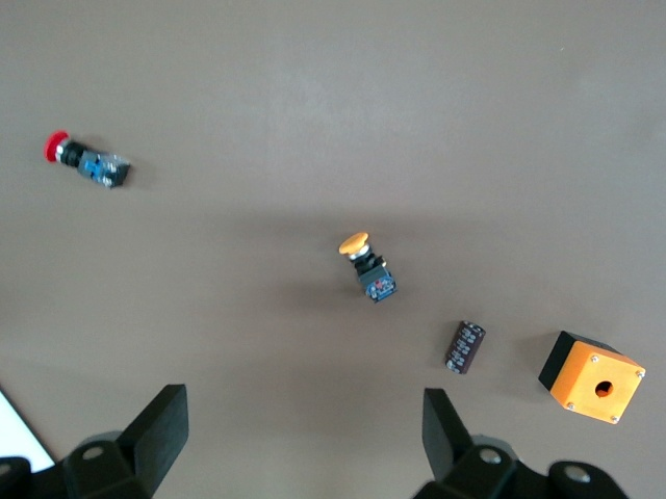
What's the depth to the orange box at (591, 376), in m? 0.469
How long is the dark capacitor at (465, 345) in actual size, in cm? 6.4
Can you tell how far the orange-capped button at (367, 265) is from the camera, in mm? 476
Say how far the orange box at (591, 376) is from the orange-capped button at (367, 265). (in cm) 29.4
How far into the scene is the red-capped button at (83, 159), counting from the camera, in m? 0.438
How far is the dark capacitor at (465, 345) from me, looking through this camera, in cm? 50.0
